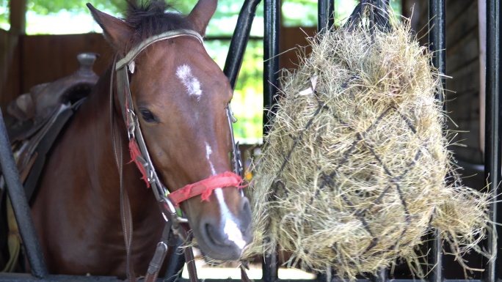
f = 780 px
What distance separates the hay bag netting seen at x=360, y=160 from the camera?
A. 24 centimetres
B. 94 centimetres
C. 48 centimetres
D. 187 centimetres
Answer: D.
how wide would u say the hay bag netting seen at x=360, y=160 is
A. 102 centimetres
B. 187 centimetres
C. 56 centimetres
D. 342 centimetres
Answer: C.
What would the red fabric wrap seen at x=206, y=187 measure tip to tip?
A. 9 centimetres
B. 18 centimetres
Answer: B.
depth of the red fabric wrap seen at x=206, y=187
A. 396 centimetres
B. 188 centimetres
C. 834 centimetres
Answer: B.
